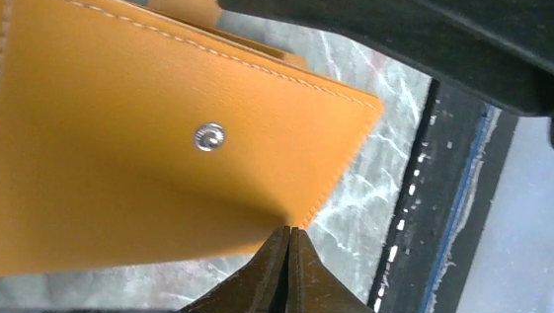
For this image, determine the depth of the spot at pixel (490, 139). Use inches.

About 11.2 in.

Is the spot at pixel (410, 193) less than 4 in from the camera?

No.

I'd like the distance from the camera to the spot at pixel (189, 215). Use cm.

About 12.6 cm.

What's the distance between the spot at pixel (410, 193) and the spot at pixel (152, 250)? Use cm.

About 16.7 cm.

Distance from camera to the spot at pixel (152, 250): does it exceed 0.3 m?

No.

